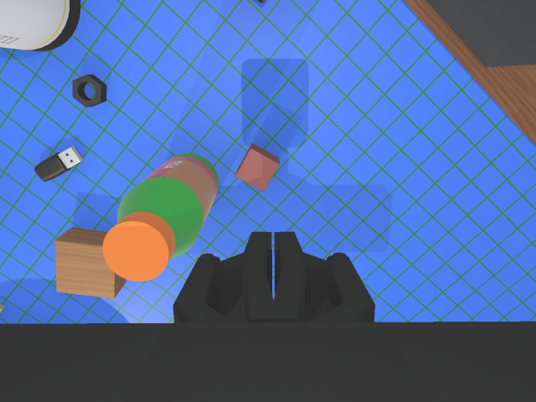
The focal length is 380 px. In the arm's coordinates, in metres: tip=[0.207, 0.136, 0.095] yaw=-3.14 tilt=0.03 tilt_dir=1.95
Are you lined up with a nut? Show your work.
Nut: at (81, 94)
Where the gripper would land: (270, 177)
Error right in the picture ≈ -0.132 m
Error up in the picture ≈ 0.062 m
Picture right, in the arm's axes = (cos(yaw), sin(yaw)) = (cos(-3.14), sin(-3.14)) = (-1.000, -0.002)
Picture up, in the arm's axes = (-sin(yaw), cos(yaw)) = (0.002, -1.000)
Move = error right · picture right + error up · picture up = -0.132 · (-1.000, -0.002) + 0.062 · (0.002, -1.000) = (0.132, -0.062) m
Goal = tip + move = (0.207, 0.136) + (0.132, -0.062) = (0.339, 0.074) m
Length of the move = √(0.132² + (-0.062)²) = 0.146 m
Lined up (within 0.02 m)? 0.146 ≥ 0.02, so no
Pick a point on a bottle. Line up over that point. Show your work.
Bottle: at (161, 217)
Where the gripper would land: (270, 177)
Error right in the picture ≈ -0.054 m
Error up in the picture ≈ 0.008 m (measured in the arm's xy plane; from this camera angle, the point appears below the landing spot)
Picture right, in the arm's axes = (cos(yaw), sin(yaw)) = (cos(-3.14), sin(-3.14)) = (-1.000, -0.002)
Picture up, in the arm's axes = (-sin(yaw), cos(yaw)) = (0.002, -1.000)
Move = error right · picture right + error up · picture up = -0.054 · (-1.000, -0.002) + 0.008 · (0.002, -1.000) = (0.054, -0.008) m
Goal = tip + move = (0.207, 0.136) + (0.054, -0.008) = (0.261, 0.128) m
Length of the move = √(0.054² + (-0.008)²) = 0.055 m
Lined up to begin with (within 0.02 m)? 0.055 ≥ 0.02, so no
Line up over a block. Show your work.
Block: at (258, 167)
Where the gripper would land: (270, 177)
Error right in the picture ≈ -0.009 m
Error up in the picture ≈ 0.013 m
Picture right, in the arm's axes = (cos(yaw), sin(yaw)) = (cos(-3.14), sin(-3.14)) = (-1.000, -0.002)
Picture up, in the arm's axes = (-sin(yaw), cos(yaw)) = (0.002, -1.000)
Move = error right · picture right + error up · picture up = -0.009 · (-1.000, -0.002) + 0.013 · (0.002, -1.000) = (0.009, -0.013) m
Goal = tip + move = (0.207, 0.136) + (0.009, -0.013) = (0.216, 0.123) m
Length of the move = √(0.009² + (-0.013)²) = 0.016 m
Lined up to begin with (within 0.02 m)? 0.016 < 0.02, so yes
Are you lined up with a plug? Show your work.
Plug: at (58, 164)
Where the gripper would land: (270, 177)
Error right in the picture ≈ -0.155 m
Error up in the picture ≈ 0.013 m
Picture right, in the arm's axes = (cos(yaw), sin(yaw)) = (cos(-3.14), sin(-3.14)) = (-1.000, -0.002)
Picture up, in the arm's axes = (-sin(yaw), cos(yaw)) = (0.002, -1.000)
Move = error right · picture right + error up · picture up = -0.155 · (-1.000, -0.002) + 0.013 · (0.002, -1.000) = (0.155, -0.013) m
Goal = tip + move = (0.207, 0.136) + (0.155, -0.013) = (0.362, 0.123) m
Length of the move = √(0.155² + (-0.013)²) = 0.156 m
Lined up (within 0.02 m)? 0.156 ≥ 0.02, so no
